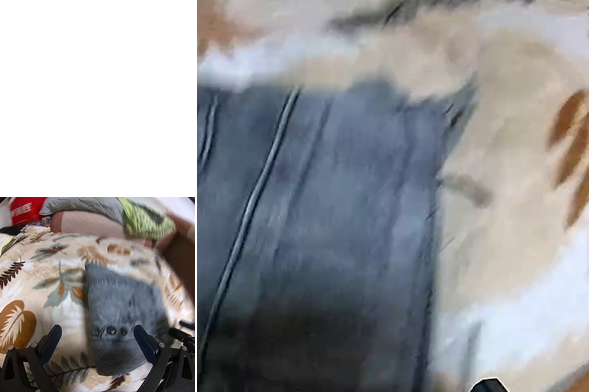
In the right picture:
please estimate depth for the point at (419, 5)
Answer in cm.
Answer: Approx. 32.4 cm
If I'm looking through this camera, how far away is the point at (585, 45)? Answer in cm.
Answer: Approx. 29.9 cm
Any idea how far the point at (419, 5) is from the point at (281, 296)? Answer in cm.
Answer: Approx. 27.1 cm
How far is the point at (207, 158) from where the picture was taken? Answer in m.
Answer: Approx. 0.172 m
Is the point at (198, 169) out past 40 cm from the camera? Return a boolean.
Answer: False
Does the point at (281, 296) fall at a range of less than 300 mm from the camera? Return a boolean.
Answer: True
